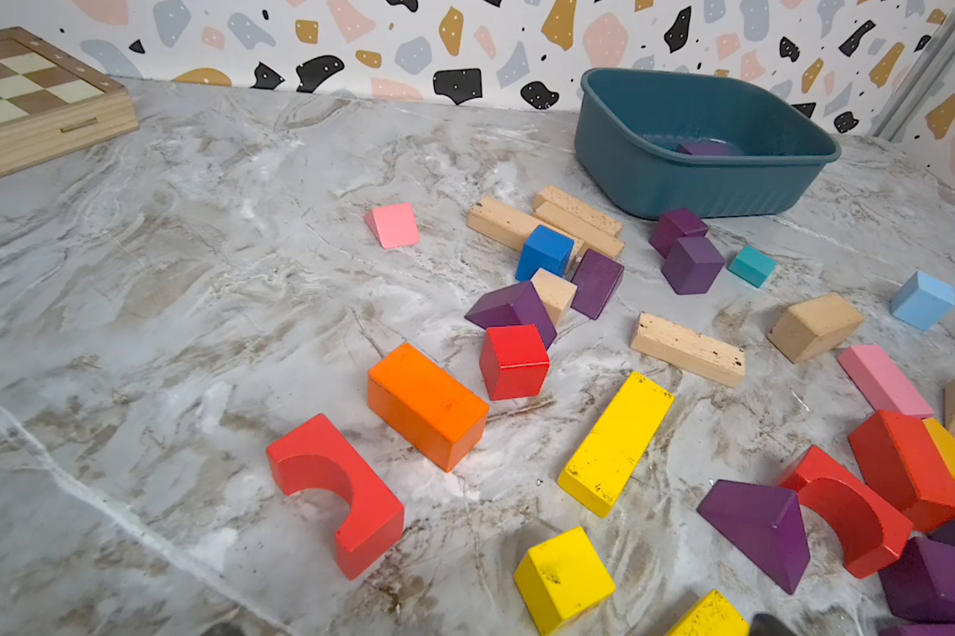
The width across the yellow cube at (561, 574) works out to 4 centimetres.
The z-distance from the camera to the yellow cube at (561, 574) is 20 centimetres.
